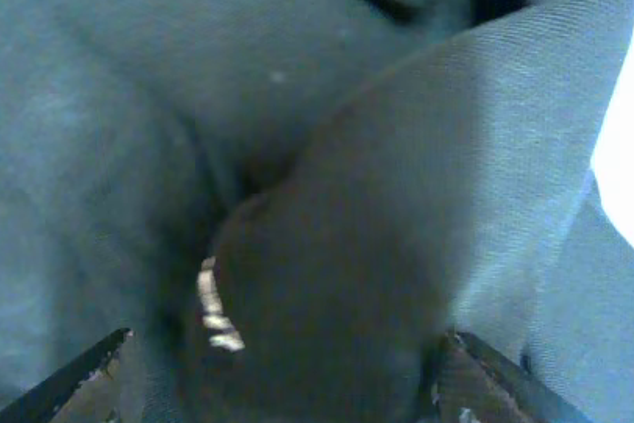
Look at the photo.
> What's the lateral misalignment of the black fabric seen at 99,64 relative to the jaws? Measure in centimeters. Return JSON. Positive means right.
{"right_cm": -5.2}
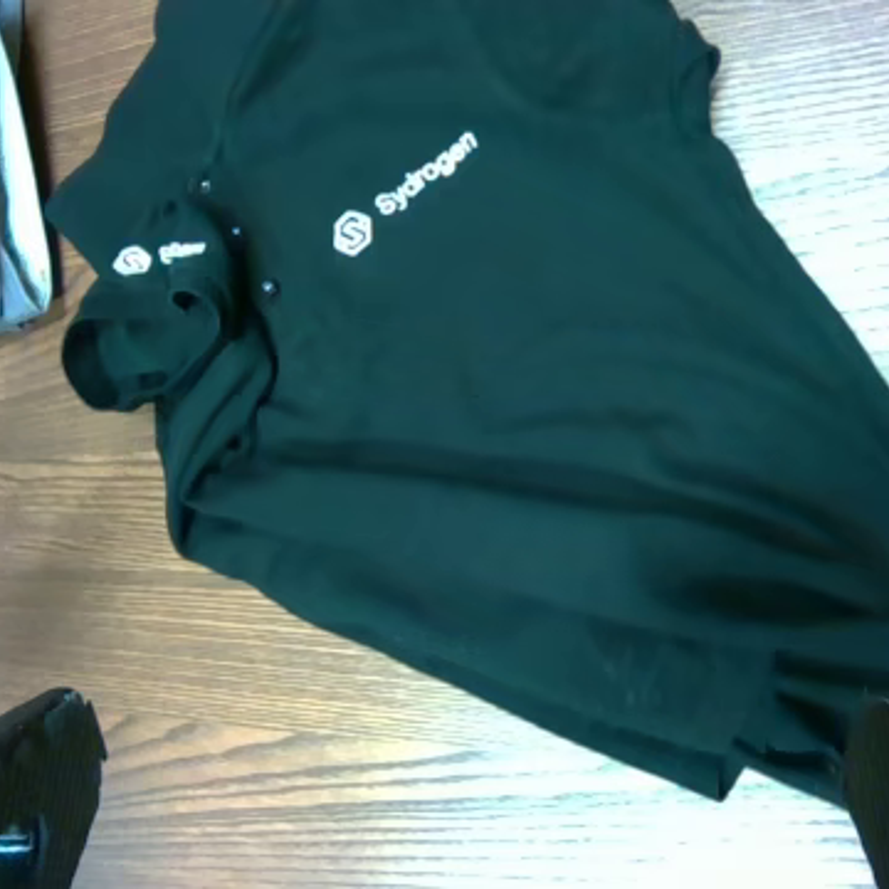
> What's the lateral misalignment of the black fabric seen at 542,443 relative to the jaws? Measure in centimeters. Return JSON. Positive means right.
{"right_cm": 3.3}
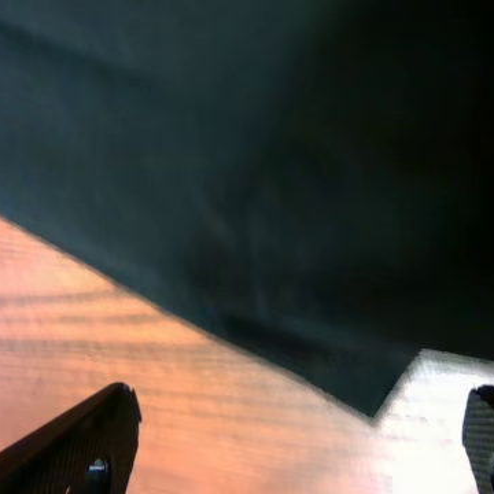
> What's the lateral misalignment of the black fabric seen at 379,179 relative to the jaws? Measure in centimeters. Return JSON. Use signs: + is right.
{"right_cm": 1.9}
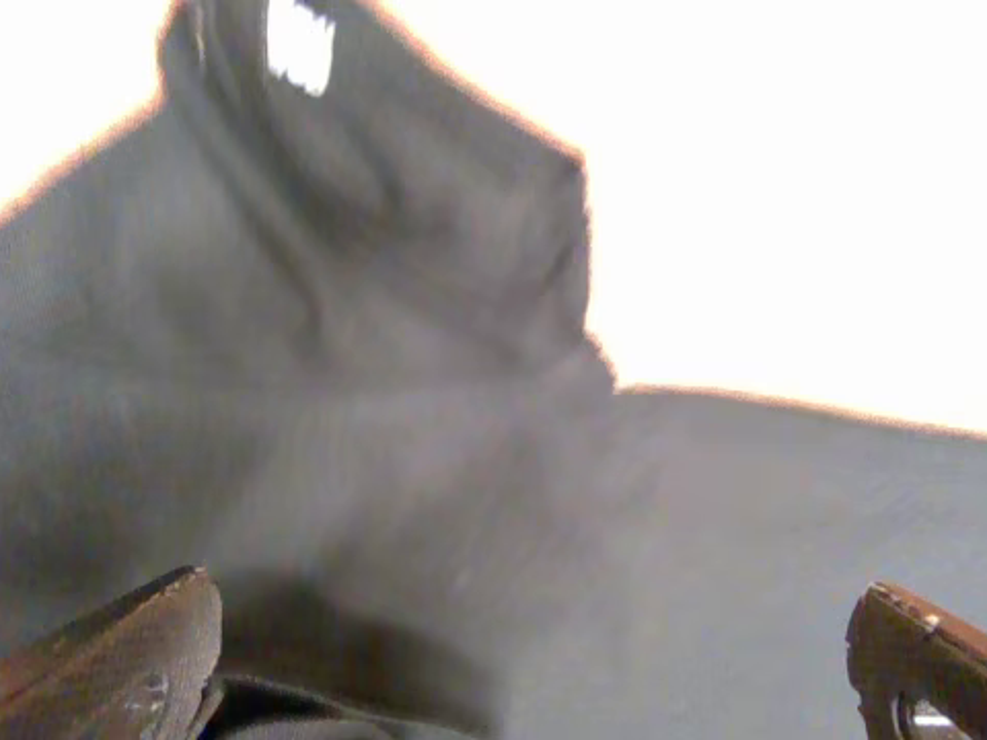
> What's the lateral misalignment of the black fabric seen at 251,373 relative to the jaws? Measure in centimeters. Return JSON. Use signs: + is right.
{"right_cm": -8.3}
